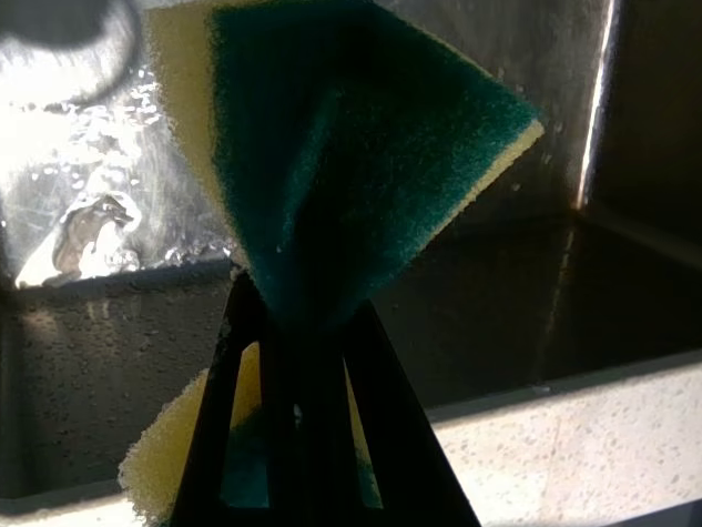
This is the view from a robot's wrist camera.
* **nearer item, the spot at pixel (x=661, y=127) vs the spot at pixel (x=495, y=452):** the spot at pixel (x=495, y=452)
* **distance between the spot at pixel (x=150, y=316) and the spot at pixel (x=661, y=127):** 40 cm
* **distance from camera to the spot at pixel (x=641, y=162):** 60 cm
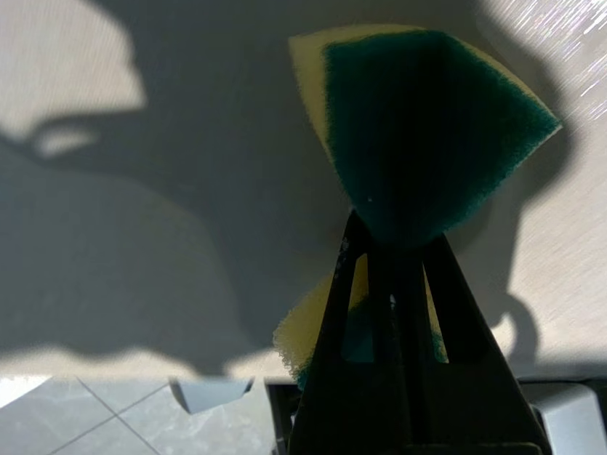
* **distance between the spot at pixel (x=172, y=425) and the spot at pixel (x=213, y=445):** 14 cm
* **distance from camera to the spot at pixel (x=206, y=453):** 145 cm
